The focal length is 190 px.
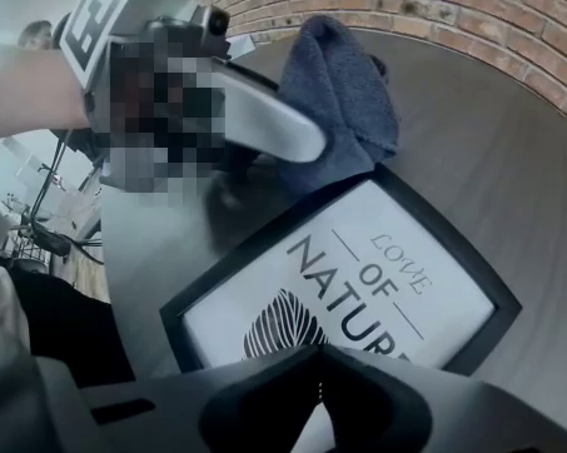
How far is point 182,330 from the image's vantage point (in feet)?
0.412

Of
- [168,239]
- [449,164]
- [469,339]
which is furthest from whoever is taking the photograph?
[168,239]

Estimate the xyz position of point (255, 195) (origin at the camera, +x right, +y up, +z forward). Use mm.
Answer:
(-24, 27, 168)

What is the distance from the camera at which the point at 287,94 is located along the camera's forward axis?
9.1cm

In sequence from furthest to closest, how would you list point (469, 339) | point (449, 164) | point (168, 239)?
point (168, 239) > point (449, 164) > point (469, 339)

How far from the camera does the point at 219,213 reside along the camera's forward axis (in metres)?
0.171

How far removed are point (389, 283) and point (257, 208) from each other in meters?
0.116

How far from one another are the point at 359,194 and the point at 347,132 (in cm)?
5.7

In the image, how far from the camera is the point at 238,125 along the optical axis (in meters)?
0.087

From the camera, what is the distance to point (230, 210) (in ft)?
0.551

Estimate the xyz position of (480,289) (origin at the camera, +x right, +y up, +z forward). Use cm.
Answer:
(12.3, -3.7, 7.6)

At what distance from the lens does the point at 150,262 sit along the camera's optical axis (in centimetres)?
17.4

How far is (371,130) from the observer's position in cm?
8.7

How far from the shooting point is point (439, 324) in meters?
0.077

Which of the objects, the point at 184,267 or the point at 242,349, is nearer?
the point at 242,349

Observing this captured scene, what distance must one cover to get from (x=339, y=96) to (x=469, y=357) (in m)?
0.160

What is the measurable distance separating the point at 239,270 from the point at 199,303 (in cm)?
4.0

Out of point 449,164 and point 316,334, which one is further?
point 449,164

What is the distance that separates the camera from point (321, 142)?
89 mm

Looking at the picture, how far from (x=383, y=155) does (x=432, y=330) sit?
0.107 m

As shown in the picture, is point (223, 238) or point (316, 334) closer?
point (316, 334)

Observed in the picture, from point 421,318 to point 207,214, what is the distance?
18.7cm

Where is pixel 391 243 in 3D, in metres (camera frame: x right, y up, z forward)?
(0.069, -0.010, 0.110)
